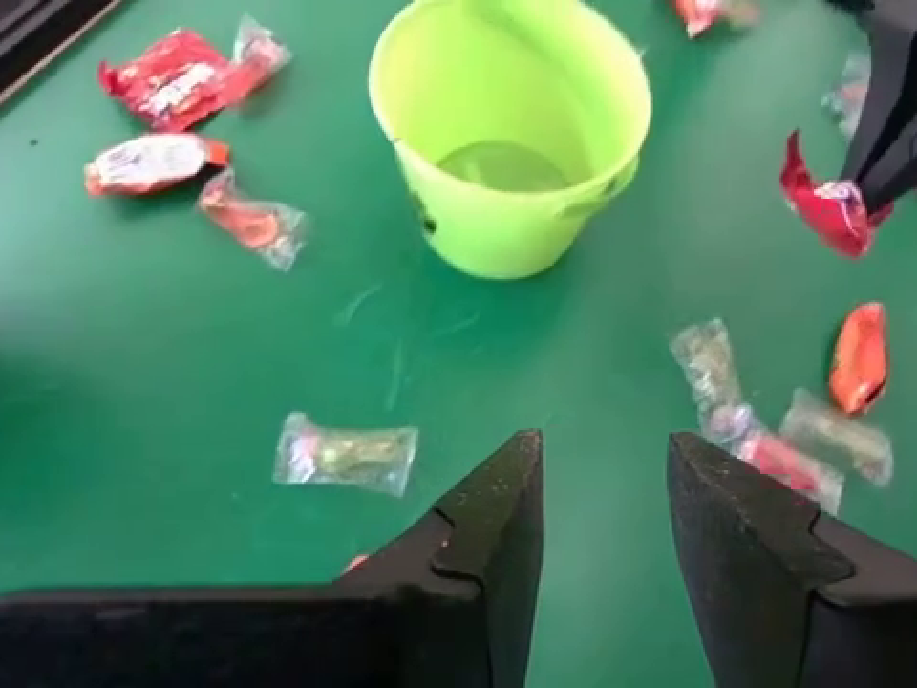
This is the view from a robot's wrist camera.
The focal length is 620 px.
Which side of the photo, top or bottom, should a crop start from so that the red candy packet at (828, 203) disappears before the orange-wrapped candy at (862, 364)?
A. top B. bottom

A

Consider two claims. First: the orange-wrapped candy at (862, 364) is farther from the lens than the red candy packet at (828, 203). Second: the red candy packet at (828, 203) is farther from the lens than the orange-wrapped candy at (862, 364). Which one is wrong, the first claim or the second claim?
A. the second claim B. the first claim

A

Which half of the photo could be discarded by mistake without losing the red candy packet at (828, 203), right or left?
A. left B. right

A

